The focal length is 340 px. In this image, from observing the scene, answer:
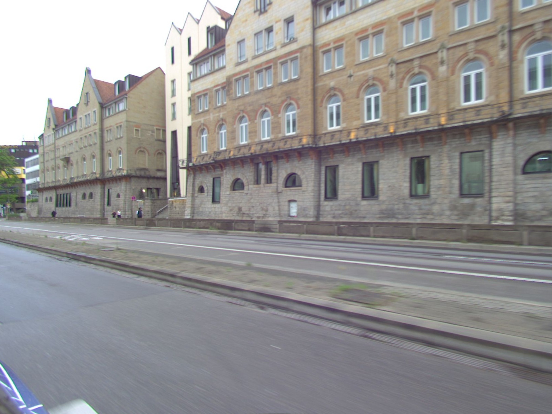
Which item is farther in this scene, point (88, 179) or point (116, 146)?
point (88, 179)

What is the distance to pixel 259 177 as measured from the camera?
28.3 metres

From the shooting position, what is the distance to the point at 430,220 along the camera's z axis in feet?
62.4

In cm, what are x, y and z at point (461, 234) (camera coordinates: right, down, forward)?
(791, 112, 1458)

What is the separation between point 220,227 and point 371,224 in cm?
1185

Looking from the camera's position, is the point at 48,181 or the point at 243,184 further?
the point at 48,181

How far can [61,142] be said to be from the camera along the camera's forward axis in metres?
61.0

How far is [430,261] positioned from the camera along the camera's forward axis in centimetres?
1056

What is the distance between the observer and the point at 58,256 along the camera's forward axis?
12.4 m

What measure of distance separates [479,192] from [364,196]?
6.53 m

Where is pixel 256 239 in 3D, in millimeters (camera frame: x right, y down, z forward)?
(-1177, 1894, 20658)

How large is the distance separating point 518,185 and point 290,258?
41.2 ft

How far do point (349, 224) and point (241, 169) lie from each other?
1077cm

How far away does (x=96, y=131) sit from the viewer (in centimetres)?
4939

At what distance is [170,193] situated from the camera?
4668 cm

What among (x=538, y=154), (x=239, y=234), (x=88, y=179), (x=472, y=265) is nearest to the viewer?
(x=472, y=265)

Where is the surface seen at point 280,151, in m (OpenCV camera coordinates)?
(0.37, -4.07, 25.83)

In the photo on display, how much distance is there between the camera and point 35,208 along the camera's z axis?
72.2 m

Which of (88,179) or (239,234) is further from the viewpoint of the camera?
(88,179)

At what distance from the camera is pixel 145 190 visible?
45.6 metres

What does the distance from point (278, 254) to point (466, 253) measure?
22.3 feet

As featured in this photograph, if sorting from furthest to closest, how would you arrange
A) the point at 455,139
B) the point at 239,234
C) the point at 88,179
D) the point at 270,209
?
the point at 88,179, the point at 270,209, the point at 239,234, the point at 455,139

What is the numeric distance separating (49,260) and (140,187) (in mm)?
35126
